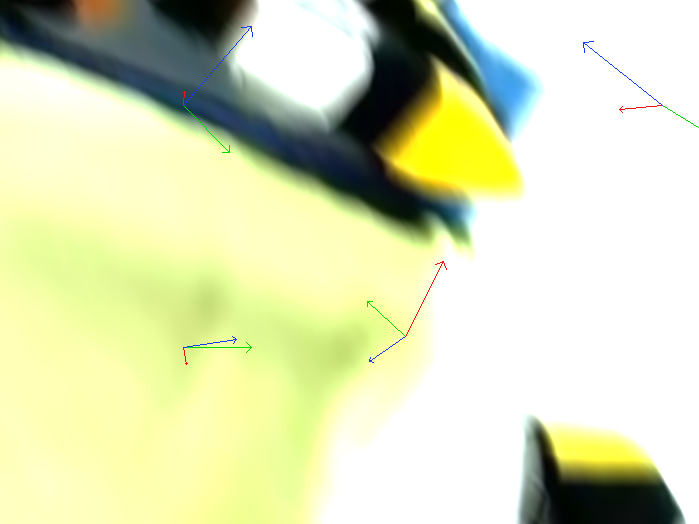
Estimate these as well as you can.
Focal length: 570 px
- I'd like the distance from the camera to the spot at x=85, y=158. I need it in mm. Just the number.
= 237
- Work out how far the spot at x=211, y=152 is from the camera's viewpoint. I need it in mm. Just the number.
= 251
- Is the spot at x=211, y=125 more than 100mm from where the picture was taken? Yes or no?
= yes
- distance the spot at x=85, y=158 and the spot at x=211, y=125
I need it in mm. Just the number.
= 62
